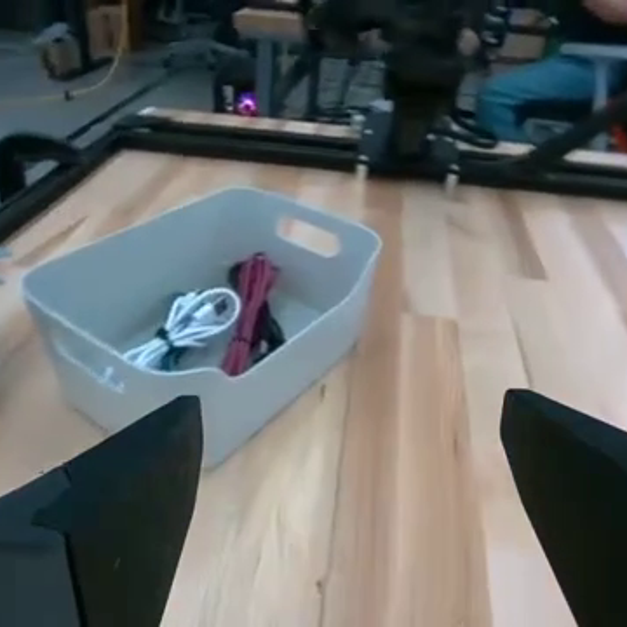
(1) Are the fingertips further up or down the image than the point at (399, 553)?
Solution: up
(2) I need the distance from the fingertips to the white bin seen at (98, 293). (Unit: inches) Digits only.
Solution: 11.5
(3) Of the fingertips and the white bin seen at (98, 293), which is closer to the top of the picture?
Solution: the white bin seen at (98, 293)
